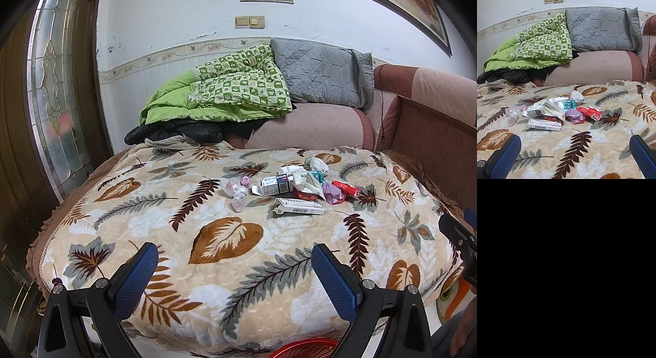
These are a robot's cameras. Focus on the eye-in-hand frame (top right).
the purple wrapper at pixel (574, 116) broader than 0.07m No
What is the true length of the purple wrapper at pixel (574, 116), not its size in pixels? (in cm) Somewhere around 7.3cm.
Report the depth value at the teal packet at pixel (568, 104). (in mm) The depth is 517mm.
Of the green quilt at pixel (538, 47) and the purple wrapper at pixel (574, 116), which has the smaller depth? The closer one is the purple wrapper.
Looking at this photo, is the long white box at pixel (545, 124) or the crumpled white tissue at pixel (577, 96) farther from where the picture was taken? The crumpled white tissue is further away.
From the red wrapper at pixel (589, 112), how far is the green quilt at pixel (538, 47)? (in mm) My estimate is 602mm.
